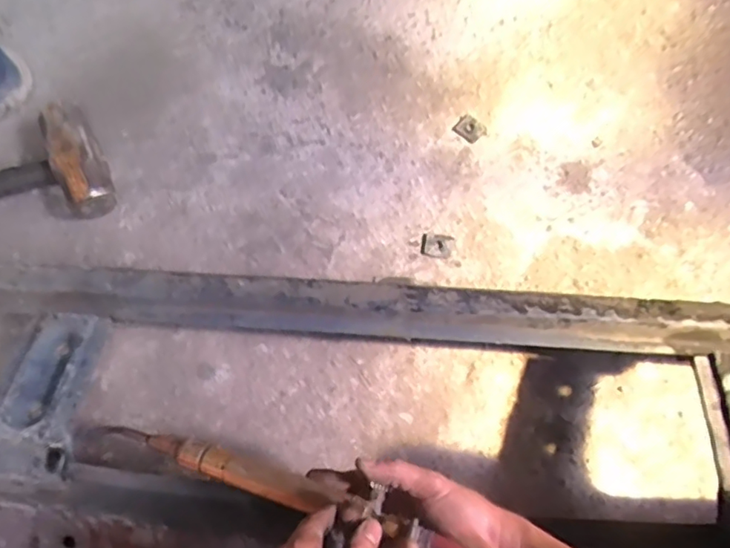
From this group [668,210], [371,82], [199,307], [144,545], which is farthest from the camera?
[371,82]

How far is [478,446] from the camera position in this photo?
653 millimetres

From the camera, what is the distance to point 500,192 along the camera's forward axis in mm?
758

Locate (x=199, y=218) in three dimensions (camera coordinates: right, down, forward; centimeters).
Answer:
(-22.1, -7.4, 76.4)

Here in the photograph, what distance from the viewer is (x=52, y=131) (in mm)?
762

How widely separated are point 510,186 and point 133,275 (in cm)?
48.5

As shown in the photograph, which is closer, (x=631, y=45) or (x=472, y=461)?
(x=472, y=461)

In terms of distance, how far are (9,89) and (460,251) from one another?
679mm

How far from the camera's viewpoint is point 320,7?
87.5cm

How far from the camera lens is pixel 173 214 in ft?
2.53

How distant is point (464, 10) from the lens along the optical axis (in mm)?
858

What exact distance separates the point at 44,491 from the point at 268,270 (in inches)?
13.34

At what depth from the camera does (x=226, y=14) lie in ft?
2.89

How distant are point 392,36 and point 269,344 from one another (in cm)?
48.3

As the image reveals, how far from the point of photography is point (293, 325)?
0.64 meters

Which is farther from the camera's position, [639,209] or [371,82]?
[371,82]

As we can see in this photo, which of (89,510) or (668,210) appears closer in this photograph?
(89,510)

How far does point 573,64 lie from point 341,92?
1.077ft

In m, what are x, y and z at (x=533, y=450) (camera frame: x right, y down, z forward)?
(0.190, 0.199, 0.646)

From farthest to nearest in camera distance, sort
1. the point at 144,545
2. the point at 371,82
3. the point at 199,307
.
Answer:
the point at 371,82
the point at 199,307
the point at 144,545

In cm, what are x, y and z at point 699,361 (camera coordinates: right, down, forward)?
(32.1, 8.4, 54.9)

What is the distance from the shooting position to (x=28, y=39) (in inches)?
34.74

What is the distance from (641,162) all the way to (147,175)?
2.200ft
